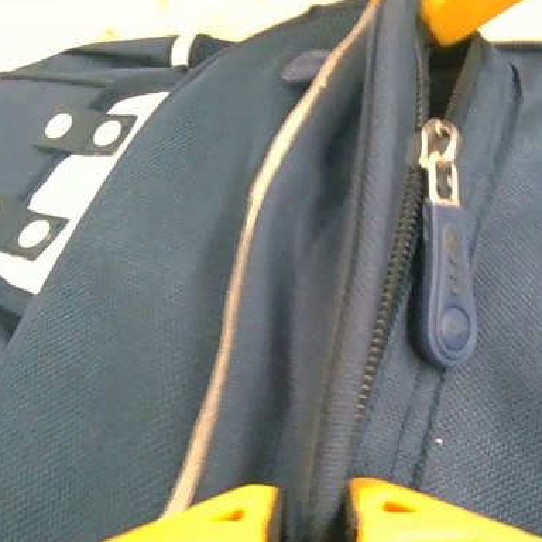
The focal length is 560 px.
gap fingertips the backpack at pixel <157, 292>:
86 mm
